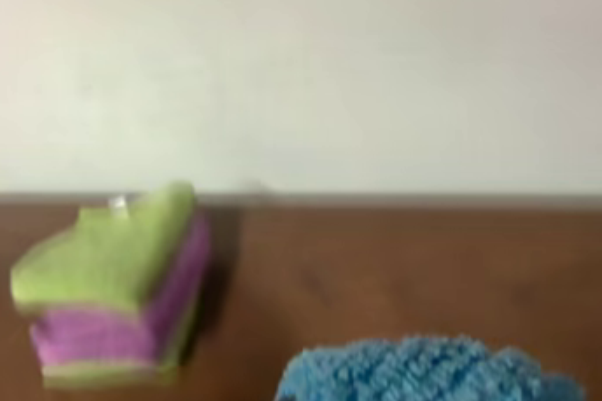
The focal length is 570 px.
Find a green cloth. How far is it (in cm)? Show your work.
Pixel: (97, 267)
Opposite edges: (12, 287), (181, 241)
Size in pixels = √((181 - 12)² + (287 - 241)²) = 175 px
Physical size ≈ 16.6 cm
Distance = focal length × physical size / size in pixels = 570 × 16.6 / 175 = 54.1 cm
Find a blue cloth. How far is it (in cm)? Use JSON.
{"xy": [424, 387], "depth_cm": 8.6}
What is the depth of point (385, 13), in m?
0.47
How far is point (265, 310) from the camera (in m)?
0.54
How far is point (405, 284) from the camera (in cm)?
50.7
